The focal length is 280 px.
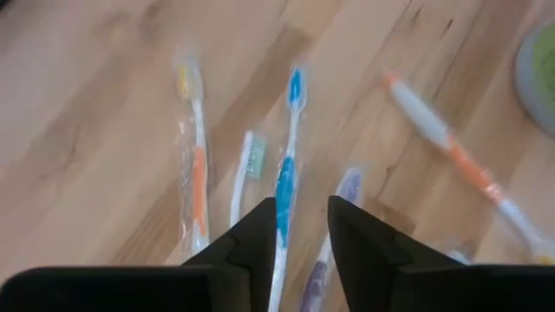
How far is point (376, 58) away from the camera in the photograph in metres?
0.219

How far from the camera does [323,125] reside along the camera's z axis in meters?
0.207

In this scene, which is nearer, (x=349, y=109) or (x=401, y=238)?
(x=401, y=238)

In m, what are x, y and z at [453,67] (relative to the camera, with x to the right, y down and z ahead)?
(0.137, -0.072, 0.219)

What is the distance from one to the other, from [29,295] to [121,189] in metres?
0.178

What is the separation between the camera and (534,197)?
0.199 m

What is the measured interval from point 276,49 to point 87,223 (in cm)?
18.5

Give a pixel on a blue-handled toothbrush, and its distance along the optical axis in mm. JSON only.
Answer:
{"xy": [286, 186], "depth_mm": 197}

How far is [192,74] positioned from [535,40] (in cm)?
25.9

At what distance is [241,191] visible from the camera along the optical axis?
19.6 cm

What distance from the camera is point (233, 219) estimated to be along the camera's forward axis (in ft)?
0.629

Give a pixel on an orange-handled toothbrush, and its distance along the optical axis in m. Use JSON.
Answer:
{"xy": [196, 178], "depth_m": 0.197}

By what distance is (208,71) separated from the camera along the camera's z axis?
21.4 cm

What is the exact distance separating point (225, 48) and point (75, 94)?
0.117 meters

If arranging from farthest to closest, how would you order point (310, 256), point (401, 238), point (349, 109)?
point (349, 109) > point (310, 256) > point (401, 238)

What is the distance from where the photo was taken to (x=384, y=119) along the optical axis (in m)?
0.209

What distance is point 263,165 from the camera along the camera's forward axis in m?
0.200

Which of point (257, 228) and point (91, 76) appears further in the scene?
point (91, 76)

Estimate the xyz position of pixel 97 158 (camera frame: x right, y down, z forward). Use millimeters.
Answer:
(-130, 0, 199)
